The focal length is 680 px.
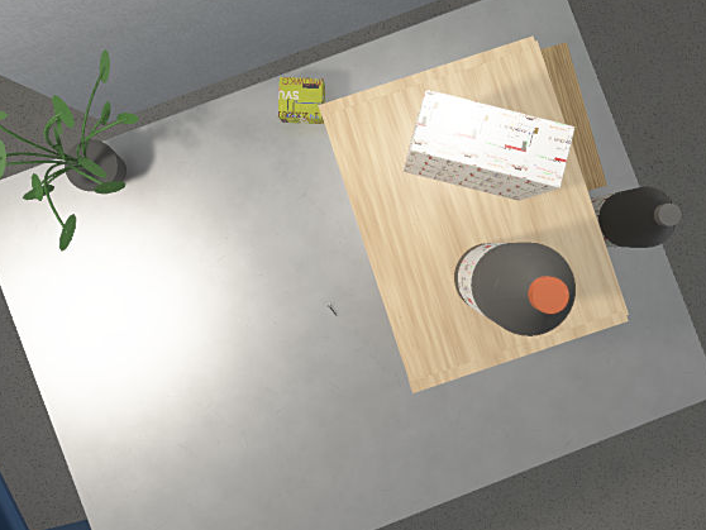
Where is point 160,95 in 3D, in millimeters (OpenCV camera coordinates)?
(-580, -512, 2068)

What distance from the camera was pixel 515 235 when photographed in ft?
2.833

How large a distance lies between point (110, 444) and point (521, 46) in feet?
3.106

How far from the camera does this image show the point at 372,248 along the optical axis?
0.870m

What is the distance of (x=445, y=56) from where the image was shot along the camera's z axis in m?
1.190

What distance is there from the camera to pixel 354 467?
1.216m

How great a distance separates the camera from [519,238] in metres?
0.863

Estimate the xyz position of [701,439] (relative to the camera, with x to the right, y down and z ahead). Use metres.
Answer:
(1.093, 0.547, 2.116)

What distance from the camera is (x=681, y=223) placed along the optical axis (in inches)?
82.60

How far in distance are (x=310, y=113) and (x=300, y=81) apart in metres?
0.056

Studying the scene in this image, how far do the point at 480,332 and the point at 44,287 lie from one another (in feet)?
2.577

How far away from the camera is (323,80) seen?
1150 millimetres

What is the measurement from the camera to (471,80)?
33.84 inches

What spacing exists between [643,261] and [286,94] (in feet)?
2.261

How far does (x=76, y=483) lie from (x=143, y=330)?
0.288 m

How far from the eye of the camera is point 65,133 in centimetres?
215.6

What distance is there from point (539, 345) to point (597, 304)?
92mm

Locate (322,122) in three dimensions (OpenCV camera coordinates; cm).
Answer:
(-5.3, -24.8, 117.9)
